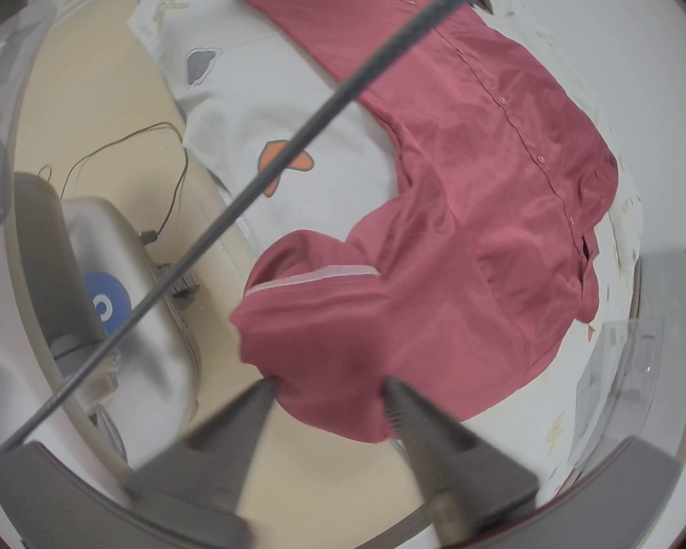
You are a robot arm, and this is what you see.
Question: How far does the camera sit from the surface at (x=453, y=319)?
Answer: ~14.4 centimeters

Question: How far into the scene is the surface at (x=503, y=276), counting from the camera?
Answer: ~16.0 centimeters

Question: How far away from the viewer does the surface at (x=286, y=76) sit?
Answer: ~12.7 centimeters

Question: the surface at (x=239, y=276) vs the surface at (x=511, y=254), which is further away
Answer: the surface at (x=239, y=276)

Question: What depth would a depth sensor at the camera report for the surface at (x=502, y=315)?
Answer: ~15.3 centimeters

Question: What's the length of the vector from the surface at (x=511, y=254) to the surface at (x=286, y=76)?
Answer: ~23.5 centimeters

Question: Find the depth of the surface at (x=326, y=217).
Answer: ~13.6 centimeters

